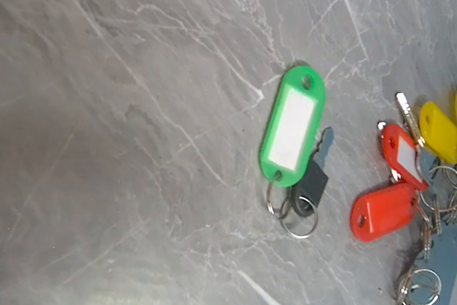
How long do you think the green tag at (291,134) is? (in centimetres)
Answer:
4.9 centimeters
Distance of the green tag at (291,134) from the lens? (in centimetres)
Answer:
17.4 centimeters
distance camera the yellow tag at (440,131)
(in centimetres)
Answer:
23.4 centimeters
